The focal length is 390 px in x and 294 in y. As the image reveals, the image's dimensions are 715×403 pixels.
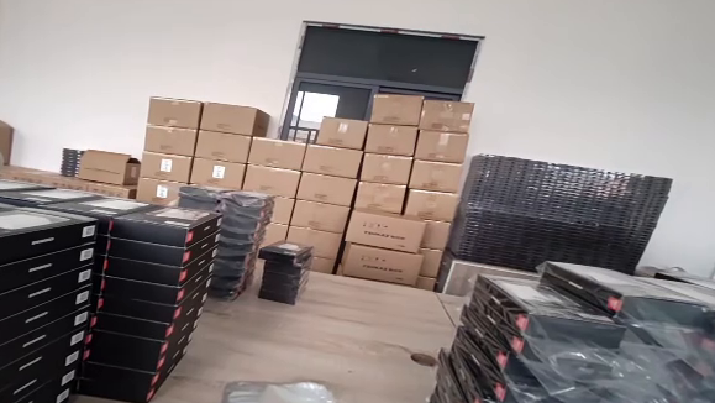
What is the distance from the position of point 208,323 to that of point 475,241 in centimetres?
198.7

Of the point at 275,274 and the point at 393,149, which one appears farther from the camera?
the point at 393,149

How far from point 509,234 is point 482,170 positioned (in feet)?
1.764

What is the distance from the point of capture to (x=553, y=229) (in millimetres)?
2538

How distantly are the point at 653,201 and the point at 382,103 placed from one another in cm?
183.0

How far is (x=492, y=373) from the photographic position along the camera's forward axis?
46.1cm

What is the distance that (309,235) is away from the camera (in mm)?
2522

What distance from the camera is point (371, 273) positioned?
2.165 metres

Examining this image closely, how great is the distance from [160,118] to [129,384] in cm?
250.7

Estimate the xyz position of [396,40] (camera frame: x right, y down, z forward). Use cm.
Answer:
(23.4, -136.8, 260.5)

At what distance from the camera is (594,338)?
0.432 m

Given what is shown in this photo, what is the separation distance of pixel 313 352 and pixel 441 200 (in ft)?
5.908

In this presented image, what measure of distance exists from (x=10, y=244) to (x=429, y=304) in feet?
3.387

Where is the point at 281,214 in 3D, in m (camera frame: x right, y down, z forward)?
(-0.484, 0.112, 2.432)

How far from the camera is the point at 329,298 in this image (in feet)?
3.487

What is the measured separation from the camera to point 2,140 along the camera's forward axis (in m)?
2.808

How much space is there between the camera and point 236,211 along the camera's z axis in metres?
0.848

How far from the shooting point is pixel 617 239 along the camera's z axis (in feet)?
8.226

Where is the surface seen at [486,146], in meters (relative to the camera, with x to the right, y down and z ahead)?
(0.778, -0.449, 2.586)
